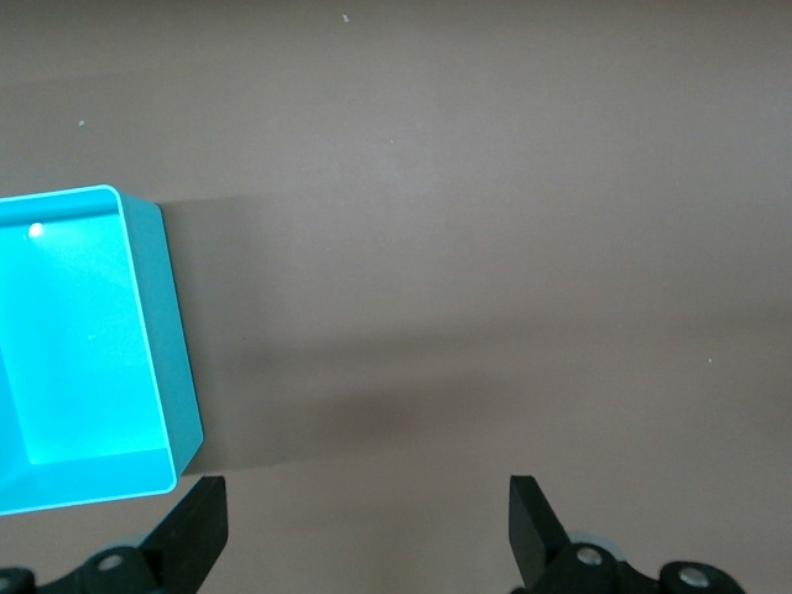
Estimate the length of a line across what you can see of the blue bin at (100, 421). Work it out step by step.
Actual size ≈ 31.5 cm
Opposite edges: (63, 190), (105, 501)
Size in the image = √((105 − 63)² + (501 − 190)²) = 314 px
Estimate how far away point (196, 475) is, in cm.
59.6
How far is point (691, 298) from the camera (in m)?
0.57
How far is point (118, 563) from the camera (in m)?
0.10
